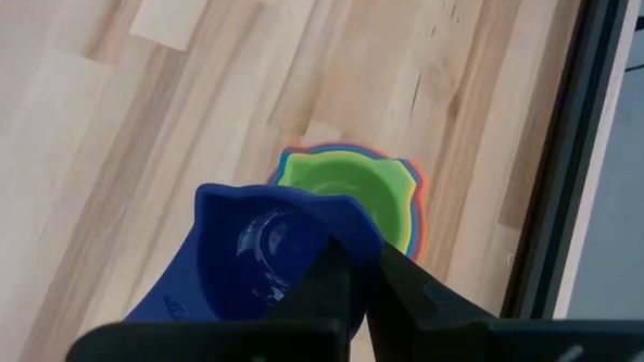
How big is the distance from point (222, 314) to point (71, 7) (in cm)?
25.9

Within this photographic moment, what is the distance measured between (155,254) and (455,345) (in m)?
0.216

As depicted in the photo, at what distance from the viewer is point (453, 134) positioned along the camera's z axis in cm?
23.7

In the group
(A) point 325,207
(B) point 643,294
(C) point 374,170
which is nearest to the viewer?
(A) point 325,207

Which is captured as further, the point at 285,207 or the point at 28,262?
the point at 28,262

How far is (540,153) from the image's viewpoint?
0.775ft

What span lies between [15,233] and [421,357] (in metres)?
0.267

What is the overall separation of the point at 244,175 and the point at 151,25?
0.405 ft

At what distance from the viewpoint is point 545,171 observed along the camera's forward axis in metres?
0.229

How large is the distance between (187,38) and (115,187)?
0.363ft

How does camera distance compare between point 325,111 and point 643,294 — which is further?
point 643,294

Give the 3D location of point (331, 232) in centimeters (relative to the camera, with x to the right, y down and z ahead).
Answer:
(0.3, 1.4, 9.4)

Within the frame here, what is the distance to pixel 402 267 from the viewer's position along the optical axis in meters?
0.080

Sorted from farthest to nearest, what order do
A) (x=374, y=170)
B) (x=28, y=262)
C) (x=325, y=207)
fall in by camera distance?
(x=28, y=262) → (x=374, y=170) → (x=325, y=207)

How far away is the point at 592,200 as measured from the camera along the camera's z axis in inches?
8.94

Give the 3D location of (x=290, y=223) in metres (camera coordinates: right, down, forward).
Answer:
(-0.010, 0.013, 0.108)

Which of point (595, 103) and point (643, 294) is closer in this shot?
point (595, 103)

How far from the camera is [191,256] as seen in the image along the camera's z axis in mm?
99

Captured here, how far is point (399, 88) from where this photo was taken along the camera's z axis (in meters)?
0.241

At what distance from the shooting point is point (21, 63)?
0.778ft

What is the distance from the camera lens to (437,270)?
0.225m

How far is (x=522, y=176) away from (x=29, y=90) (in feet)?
1.095

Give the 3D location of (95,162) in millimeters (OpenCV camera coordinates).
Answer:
(-148, -12, 229)
